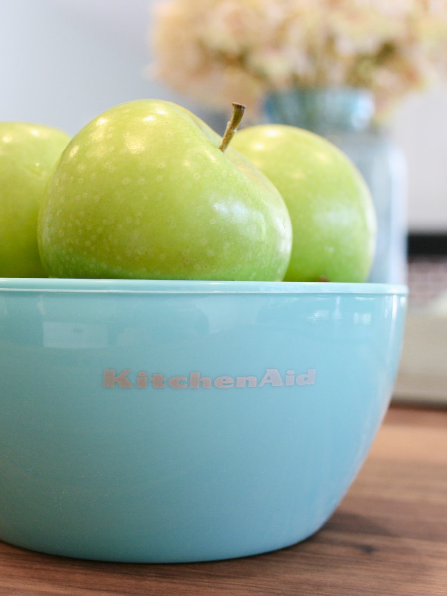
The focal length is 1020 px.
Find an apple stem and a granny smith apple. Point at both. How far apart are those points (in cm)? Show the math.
Apple stem: at (232, 125), depth ≈ 33.5 cm
Granny smith apple: at (160, 203), depth ≈ 30.5 cm
Offset across the image ≈ 3.6 cm
Depth offset = 33.5 − 30.5 = 3.0 cm
Straight-line distance = √(offset across the image² + depth offset²) = √(3.6² + 3.0²) = 4.7 cm
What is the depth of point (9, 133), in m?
0.356
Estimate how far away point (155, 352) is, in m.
0.294
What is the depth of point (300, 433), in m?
0.314
